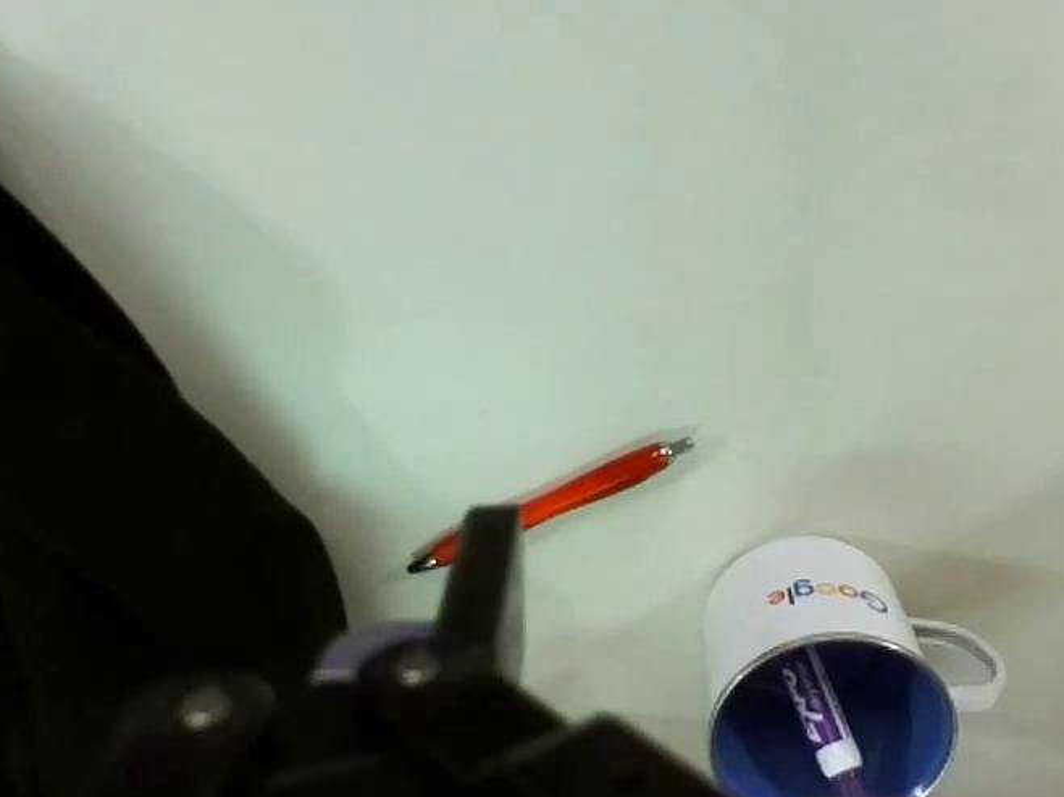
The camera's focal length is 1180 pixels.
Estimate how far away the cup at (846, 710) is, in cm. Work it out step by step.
Physical span ≈ 11.8 cm
Opposite edges: (706, 603), (938, 781)
Span in pixels = √((938 - 706)² + (781 - 603)²) = 292 px
Distance from the camera = focal length · physical span / span in pixels = 1180 · 11.8 / 292 = 47.7 cm
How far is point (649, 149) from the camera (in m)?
0.455
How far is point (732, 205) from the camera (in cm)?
46.5
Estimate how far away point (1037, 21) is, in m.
0.439
